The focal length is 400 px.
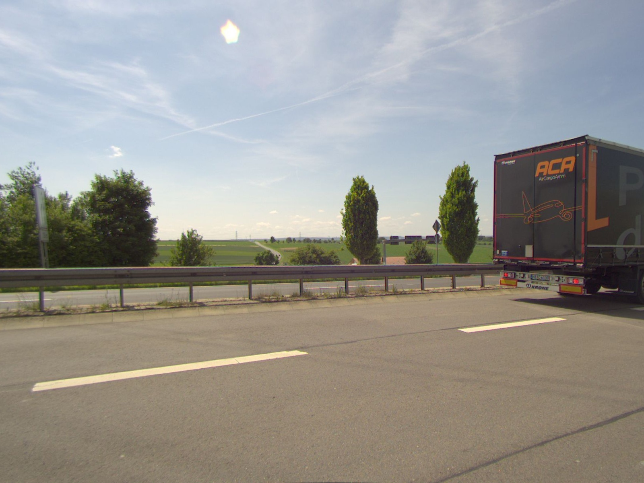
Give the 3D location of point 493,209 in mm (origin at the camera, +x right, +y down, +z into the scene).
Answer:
(4921, -884, 11183)

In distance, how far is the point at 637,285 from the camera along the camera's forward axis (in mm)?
10555

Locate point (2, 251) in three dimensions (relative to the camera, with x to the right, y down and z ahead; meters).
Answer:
(-22.64, 0.68, 28.99)

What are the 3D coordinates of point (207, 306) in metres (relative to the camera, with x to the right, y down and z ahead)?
(-2.33, 1.27, 8.16)

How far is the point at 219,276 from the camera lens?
345 inches

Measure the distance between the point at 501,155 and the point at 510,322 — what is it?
5249mm

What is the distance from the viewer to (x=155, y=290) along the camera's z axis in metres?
13.1

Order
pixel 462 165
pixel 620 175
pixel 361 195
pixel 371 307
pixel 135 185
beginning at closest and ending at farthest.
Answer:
pixel 371 307, pixel 620 175, pixel 361 195, pixel 462 165, pixel 135 185

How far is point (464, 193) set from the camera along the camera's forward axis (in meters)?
34.2

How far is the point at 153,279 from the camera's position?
812 cm

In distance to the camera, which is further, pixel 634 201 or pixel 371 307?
pixel 634 201

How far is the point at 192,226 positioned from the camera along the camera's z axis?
136 feet

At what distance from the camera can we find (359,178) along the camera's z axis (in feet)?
101

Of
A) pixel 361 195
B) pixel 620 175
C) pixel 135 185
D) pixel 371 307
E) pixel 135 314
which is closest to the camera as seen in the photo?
pixel 135 314

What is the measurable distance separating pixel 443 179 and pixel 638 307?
28.0m

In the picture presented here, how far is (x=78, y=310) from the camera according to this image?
736 centimetres

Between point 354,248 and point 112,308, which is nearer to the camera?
point 112,308

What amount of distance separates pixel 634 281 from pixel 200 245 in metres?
36.7

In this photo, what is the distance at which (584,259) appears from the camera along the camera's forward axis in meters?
9.24

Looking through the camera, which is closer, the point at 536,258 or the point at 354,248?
the point at 536,258

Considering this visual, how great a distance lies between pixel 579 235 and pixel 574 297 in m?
2.59

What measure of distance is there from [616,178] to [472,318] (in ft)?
18.6

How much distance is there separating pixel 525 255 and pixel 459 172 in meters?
26.3
